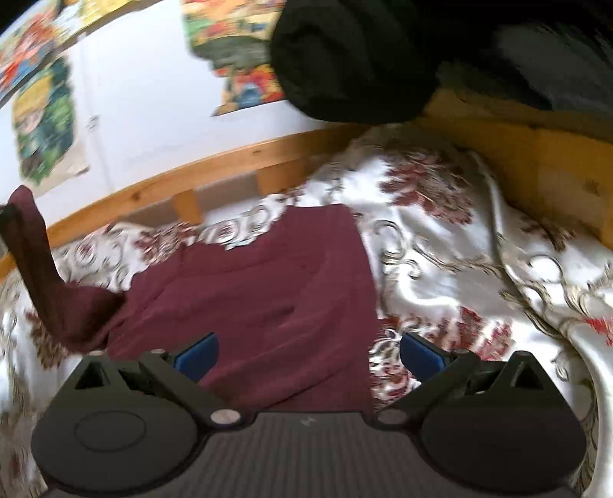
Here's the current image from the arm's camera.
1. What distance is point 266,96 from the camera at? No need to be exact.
By my estimate, point 266,96 is 56 cm from the camera.
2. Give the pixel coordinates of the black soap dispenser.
No black soap dispenser in view, so I can't say.
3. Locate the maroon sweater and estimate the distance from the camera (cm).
267,291, 36 cm
